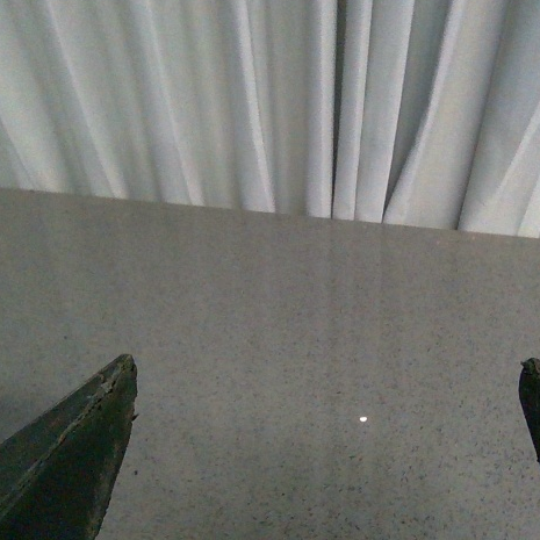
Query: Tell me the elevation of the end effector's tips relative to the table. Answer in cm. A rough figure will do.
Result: Approximately 24 centimeters
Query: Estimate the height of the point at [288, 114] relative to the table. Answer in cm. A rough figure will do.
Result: Approximately 15 centimeters
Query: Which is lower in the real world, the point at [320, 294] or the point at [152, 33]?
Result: The point at [320, 294]
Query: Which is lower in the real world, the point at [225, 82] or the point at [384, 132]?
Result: The point at [384, 132]
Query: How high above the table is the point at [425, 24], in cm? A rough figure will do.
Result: Approximately 26 centimeters
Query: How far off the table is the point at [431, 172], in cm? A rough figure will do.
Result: Approximately 8 centimeters
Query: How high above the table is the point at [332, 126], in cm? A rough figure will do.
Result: Approximately 14 centimeters
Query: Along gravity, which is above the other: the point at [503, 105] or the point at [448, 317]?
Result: The point at [503, 105]
